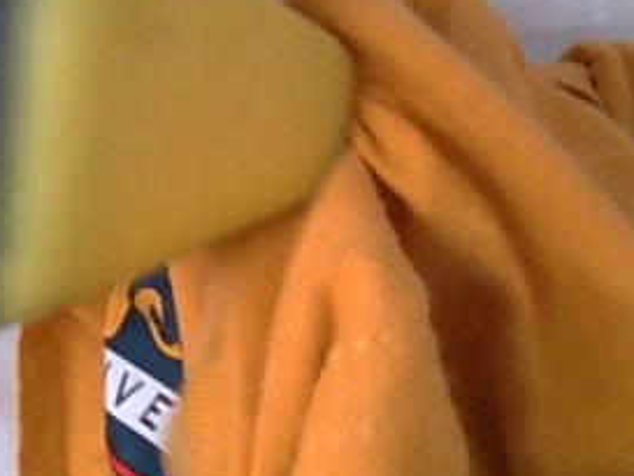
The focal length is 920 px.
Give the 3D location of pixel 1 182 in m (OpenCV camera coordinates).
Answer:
(-0.023, -0.004, 0.066)

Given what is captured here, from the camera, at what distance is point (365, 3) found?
93 millimetres

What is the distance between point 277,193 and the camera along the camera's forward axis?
86mm

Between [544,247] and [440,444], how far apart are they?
0.034 meters

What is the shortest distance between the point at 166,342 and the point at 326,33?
0.734 feet

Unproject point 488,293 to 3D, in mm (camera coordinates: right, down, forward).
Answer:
(18, 6, 100)

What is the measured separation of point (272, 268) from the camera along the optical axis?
0.279ft

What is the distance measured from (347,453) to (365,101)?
39mm

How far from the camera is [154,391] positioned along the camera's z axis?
0.299 m

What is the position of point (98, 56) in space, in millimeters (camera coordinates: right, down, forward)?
(-16, -13, 66)

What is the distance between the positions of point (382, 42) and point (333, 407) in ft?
0.129

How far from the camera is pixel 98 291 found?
2.91 inches

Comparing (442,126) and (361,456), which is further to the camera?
(442,126)

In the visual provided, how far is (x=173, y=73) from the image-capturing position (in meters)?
0.072

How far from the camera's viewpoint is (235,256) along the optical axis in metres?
0.086

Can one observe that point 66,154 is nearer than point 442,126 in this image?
Yes

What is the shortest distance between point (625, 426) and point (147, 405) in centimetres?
21.8

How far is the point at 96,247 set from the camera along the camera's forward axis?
2.81 inches

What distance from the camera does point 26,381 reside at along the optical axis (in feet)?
1.064

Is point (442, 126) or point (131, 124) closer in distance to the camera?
point (131, 124)
